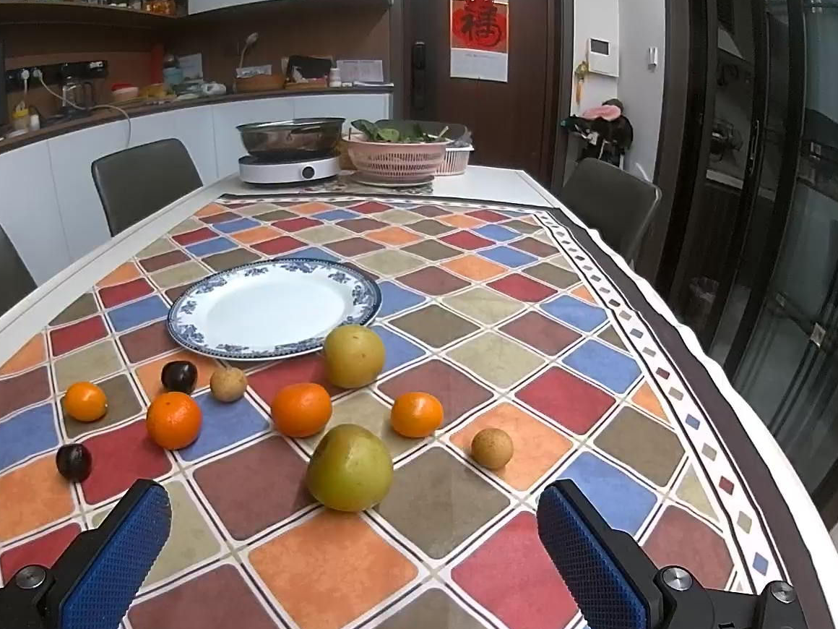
Determine whether the blue-and-white plate at (265, 310) must move left or right to become horizontally centred in the image.
Answer: right
Looking through the camera, how would the big yellow-green fruit at (349, 470) have to move, left/right, up/down and forward/back, to end up at the blue-and-white plate at (265, 310)?
Answer: 8.9 cm to the left, 10.3 cm up, 22.8 cm forward
Is the small tan fruit at (493, 450) a place that the steel pot at (313, 137) reaches by moving closer to the camera or farther from the camera?
Answer: closer
To get to the steel pot at (313, 137), must the small tan fruit at (493, 450) move right or left in the picture?
Answer: left
Is the gripper opening of 6 cm too narrow to fit around the big yellow-green fruit at (349, 470)?
Answer: no
If the big yellow-green fruit at (349, 470) were slid to the steel pot at (313, 137), which way would it move in the image, down or up?
Answer: up
